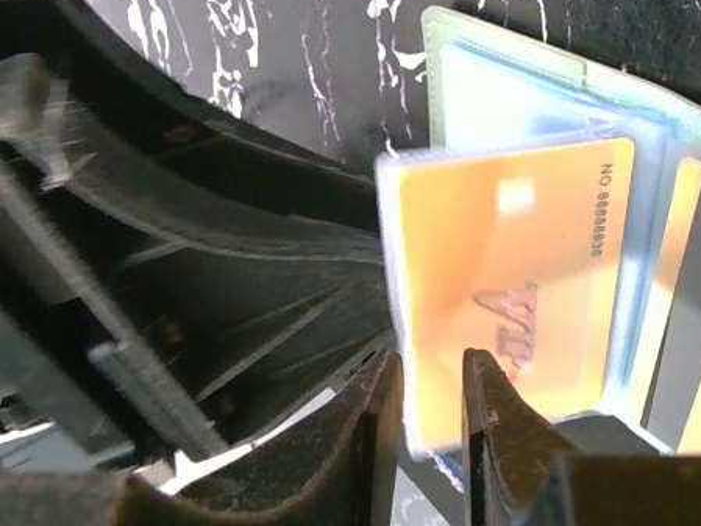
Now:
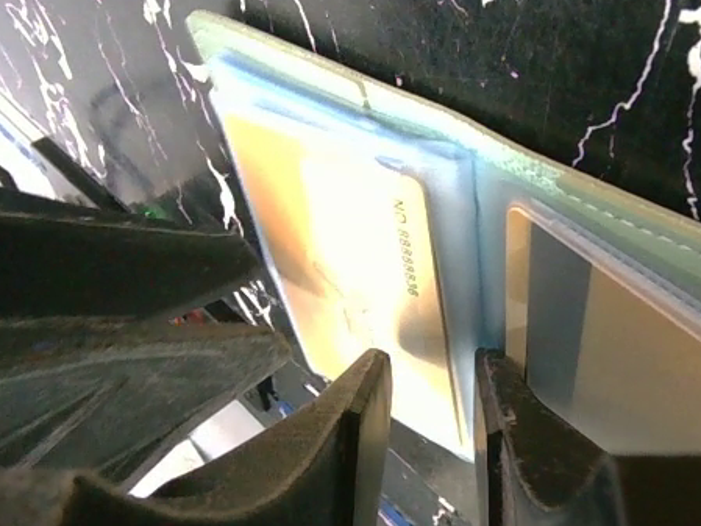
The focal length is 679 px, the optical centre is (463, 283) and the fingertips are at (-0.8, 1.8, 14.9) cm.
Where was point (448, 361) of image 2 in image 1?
[612, 310]
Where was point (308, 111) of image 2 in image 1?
[528, 87]
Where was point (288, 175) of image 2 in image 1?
[492, 143]
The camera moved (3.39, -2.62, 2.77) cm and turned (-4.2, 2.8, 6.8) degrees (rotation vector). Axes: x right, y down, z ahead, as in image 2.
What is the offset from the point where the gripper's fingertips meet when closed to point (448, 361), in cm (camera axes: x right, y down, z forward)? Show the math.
In image 1: (612, 310)
Lens distortion: small
With the camera's turn undone = (612, 310) rotated by (4.2, -2.8, -6.8) degrees = (577, 245)
Shift in x = 577 - 448 = 129 px
Pixels from centre = 577 - 463 = 114 px
Depth = (focal length × move right - pixels from centre × move ahead) / shift = (679 × 3.39 - 114 × 2.77) / 129 = (2301.81 - 315.78) / 129 = 1986.03 / 129 = 15.4 cm
Right of the camera = (x - centre x) × depth / focal length = (448 - 463) × 15.4 / 679 = -0.3 cm
Down from the camera = (y - centre y) × depth / focal length = (361 - 283) × 15.4 / 679 = 1.8 cm
From the fingertips = (right, down, depth) - fingertips = (-0.3, 1.8, 15.4) - (-0.8, 1.8, 14.9) = (0.5, 0.0, 0.5) cm
Between the fingers? yes
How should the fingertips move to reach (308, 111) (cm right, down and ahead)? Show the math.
In image 1: (528, 87)
Lens distortion: small
With the camera's turn undone = (528, 87) rotated by (4.2, -2.8, -6.8) degrees = (469, 28)
Shift in x = 469 - 308 = 161 px
Pixels from centre = 469 - 463 = 6 px
Depth = (focal length × move right - pixels from centre × move ahead) / shift = (679 × 3.39 - 6 × 2.77) / 161 = (2301.81 - 16.62) / 161 = 2285.19 / 161 = 14.2 cm
Right of the camera = (x - centre x) × depth / focal length = (308 - 463) × 14.2 / 679 = -3.2 cm
Down from the camera = (y - centre y) × depth / focal length = (111 - 283) × 14.2 / 679 = -3.6 cm
From the fingertips = (right, down, depth) - fingertips = (-3.2, -3.6, 14.2) - (-0.8, 1.8, 14.9) = (-2.4, -5.4, -0.7) cm
Between the fingers? no
